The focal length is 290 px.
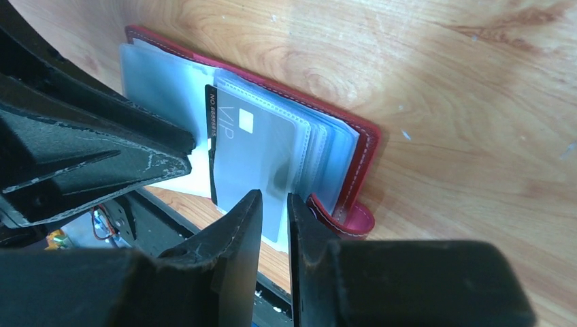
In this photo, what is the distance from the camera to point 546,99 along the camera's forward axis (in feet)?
0.270

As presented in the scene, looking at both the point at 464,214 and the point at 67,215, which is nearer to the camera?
the point at 464,214

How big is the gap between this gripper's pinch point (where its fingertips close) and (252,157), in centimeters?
2.3

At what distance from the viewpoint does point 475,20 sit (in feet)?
0.272

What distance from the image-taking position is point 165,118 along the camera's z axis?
0.180 metres

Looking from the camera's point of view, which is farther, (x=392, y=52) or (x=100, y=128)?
(x=100, y=128)

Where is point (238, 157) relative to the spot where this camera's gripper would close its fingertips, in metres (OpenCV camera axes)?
(-0.019, -0.020, 0.008)

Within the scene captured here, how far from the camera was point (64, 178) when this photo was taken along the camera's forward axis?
147mm

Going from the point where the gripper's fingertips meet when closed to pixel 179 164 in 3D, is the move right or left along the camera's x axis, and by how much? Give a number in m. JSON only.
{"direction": "left", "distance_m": 0.051}

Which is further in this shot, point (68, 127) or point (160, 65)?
point (160, 65)

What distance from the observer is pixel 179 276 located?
44 mm

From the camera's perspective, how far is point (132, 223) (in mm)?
348

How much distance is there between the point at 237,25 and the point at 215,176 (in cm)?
8.6

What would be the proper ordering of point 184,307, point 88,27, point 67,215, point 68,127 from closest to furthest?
point 184,307 → point 68,127 → point 67,215 → point 88,27

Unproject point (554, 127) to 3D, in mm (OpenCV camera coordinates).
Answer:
(78, -10, 84)

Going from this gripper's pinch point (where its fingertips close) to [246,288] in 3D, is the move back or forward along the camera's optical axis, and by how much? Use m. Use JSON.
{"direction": "back", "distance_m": 0.047}

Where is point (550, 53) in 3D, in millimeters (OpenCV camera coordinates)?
(71, -29, 77)

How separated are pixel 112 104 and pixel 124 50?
4.0cm

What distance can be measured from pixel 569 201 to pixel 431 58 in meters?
0.062

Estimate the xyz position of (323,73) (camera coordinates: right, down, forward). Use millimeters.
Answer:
(15, -36, 118)

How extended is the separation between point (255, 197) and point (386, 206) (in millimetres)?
59

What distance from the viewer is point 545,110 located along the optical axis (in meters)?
0.083

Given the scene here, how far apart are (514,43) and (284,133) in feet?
0.279

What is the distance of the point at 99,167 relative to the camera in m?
0.147

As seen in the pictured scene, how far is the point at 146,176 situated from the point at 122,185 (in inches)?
0.52

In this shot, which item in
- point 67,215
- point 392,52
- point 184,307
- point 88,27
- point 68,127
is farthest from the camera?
point 88,27

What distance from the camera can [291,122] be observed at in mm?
128
